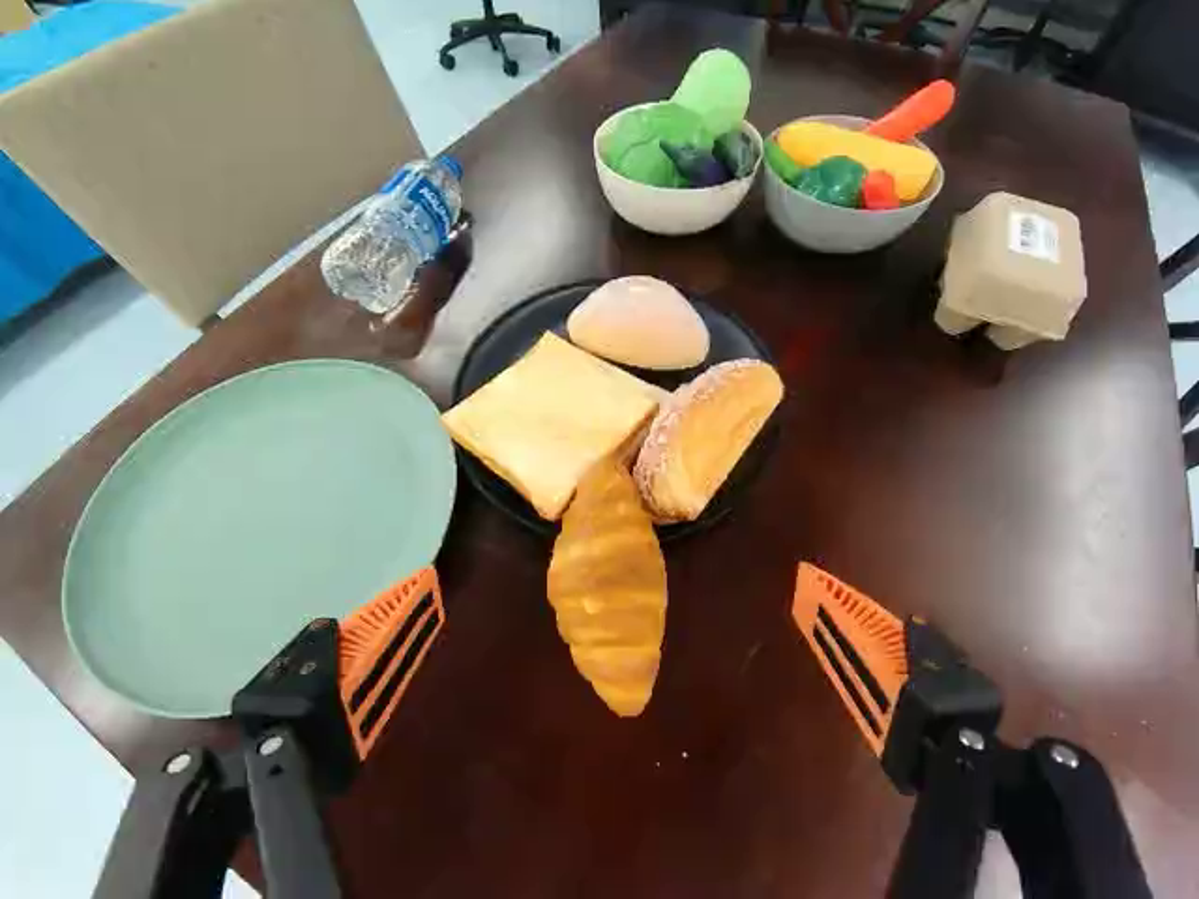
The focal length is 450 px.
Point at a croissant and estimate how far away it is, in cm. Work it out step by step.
Location: (609, 589)
Endpoints: (589, 465), (625, 716)
Span in the image = sqrt((625 - 589)^2 + (716 - 465)^2) = 254 px
Physical span ≈ 14.2 cm
Depth = focal length * physical span / span in the image = 450 * 14.2 / 254 = 25.2 cm
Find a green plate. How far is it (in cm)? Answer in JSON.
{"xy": [255, 523], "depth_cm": 31.1}
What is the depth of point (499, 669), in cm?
26.8
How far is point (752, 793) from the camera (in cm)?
23.7
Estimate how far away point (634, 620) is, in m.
0.237
